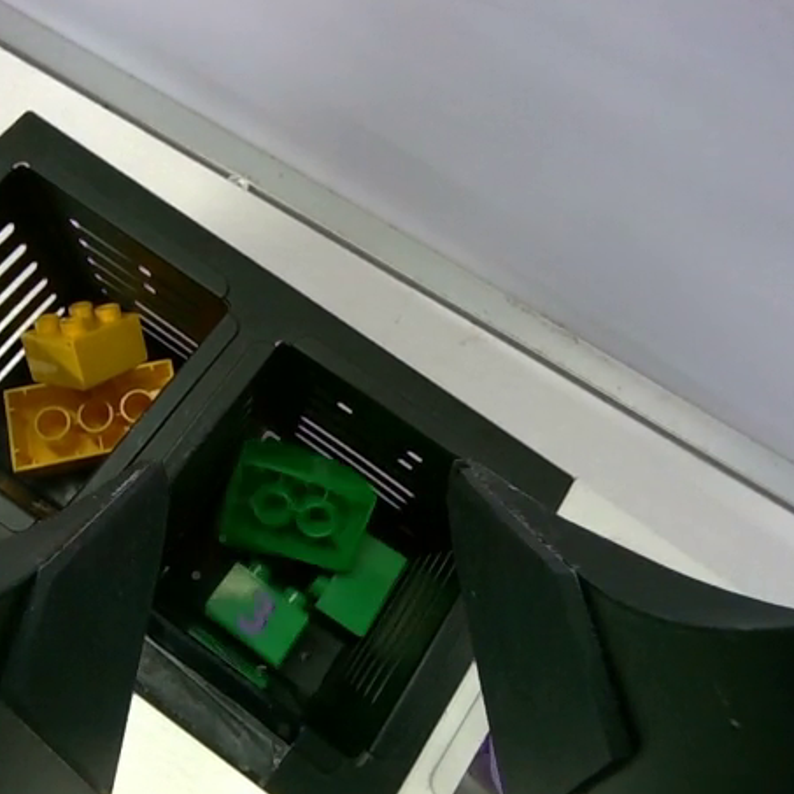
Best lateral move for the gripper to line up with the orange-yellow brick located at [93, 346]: left.
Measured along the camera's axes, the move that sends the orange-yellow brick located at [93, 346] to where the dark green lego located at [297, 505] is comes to 7 cm to the right, 5 cm down and 1 cm back.
